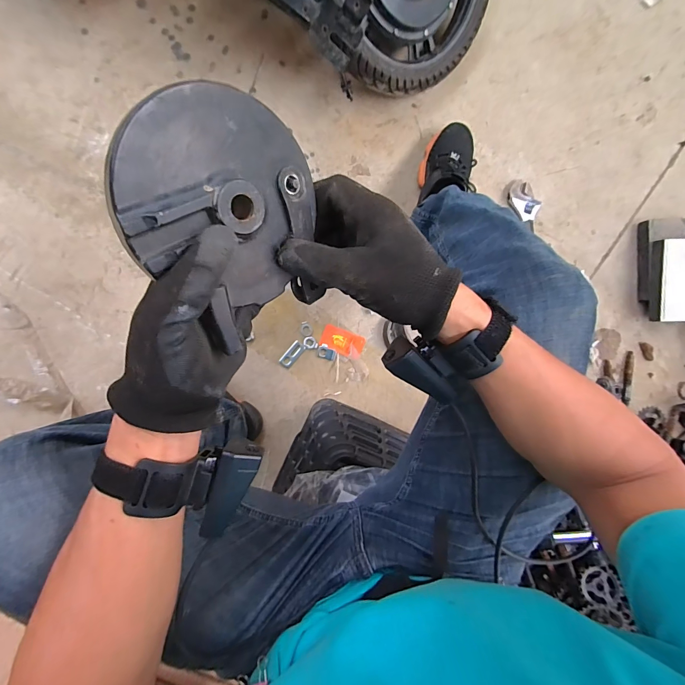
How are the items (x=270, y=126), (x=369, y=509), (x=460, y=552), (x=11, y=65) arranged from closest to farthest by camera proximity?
(x=270, y=126), (x=460, y=552), (x=369, y=509), (x=11, y=65)

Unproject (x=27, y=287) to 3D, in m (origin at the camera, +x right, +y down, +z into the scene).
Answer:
(-0.598, -0.105, 0.650)

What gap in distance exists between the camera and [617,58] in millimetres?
797

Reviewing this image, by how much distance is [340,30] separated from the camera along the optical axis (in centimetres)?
54.2

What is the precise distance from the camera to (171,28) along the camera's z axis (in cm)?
65.9

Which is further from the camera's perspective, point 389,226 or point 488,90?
point 488,90

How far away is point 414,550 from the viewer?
37.9cm

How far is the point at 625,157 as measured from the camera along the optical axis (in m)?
0.806

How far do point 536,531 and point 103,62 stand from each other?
40.44 inches

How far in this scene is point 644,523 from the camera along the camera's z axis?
0.236 meters

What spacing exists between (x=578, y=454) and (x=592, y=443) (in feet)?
0.046

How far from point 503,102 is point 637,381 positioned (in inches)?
28.53

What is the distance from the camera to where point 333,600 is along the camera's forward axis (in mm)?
344

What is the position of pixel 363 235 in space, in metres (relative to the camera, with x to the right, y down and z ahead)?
(0.015, -0.075, 0.241)

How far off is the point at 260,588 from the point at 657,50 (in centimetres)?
132.0

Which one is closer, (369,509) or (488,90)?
(369,509)

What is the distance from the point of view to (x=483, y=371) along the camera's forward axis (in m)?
0.257

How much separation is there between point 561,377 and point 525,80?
32.39 inches

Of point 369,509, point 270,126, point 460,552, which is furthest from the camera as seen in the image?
point 369,509

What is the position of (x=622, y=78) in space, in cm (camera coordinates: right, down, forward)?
(65.4, -61.5, 80.0)

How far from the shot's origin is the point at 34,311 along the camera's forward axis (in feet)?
2.161

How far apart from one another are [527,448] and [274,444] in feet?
1.807

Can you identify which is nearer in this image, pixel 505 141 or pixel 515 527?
pixel 515 527
